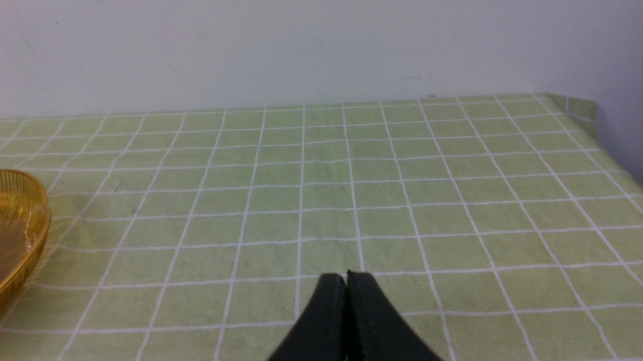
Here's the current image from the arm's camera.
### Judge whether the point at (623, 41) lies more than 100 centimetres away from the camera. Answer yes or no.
No.

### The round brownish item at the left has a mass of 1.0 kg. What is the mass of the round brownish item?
1.0 kg

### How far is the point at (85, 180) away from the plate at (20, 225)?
8.0 centimetres.

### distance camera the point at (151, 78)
55.2 centimetres.

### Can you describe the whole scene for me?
A pale green surface marked with a grid of light pinkish lines fills most of the view, with a plain bluish-grey background behind it. Part of a round, brownish-gold item shows at the left edge. A dark, pointed shape, probably part of the gripper, rises from the bottom edge.

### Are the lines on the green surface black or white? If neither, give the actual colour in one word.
Pinkish

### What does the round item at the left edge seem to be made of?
Possibly wood or wicker

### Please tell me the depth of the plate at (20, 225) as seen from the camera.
37.5 centimetres.

